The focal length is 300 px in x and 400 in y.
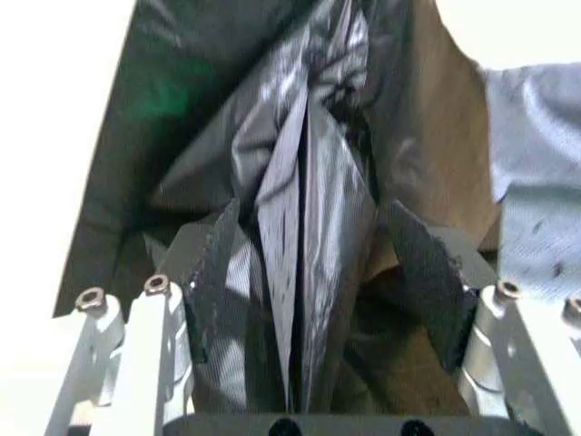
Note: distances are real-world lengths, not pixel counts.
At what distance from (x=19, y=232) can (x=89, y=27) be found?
150mm

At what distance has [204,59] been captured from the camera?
191mm

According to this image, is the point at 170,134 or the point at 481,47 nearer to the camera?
the point at 170,134

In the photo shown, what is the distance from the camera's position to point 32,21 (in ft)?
0.640

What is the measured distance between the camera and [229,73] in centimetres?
20.1

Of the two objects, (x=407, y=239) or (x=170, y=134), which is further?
(x=170, y=134)

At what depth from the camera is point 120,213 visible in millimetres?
212

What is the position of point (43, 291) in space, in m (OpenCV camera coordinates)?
(-0.241, 0.053, 0.282)

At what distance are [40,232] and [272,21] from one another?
24.3 cm

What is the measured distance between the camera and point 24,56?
0.660ft

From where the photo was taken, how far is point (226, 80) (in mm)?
202

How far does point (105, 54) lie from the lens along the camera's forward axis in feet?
0.716

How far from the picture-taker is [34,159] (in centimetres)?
23.0

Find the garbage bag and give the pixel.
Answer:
(310, 182)

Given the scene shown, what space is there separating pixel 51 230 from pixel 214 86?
0.189 metres

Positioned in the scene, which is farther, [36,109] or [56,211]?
[56,211]

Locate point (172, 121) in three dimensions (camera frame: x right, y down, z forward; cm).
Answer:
(-7.3, -4.5, 18.1)
